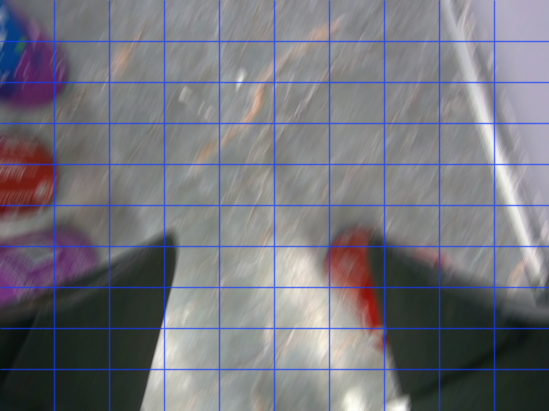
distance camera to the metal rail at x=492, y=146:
300 mm
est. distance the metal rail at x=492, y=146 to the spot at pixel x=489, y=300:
277 mm
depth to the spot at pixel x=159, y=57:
268 mm
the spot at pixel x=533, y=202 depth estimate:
360 mm
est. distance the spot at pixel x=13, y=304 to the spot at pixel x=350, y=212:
251 mm
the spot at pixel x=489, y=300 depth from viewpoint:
78 mm
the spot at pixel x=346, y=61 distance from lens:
282 mm
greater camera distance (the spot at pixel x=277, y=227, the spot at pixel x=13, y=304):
the spot at pixel x=277, y=227
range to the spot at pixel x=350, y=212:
292 mm
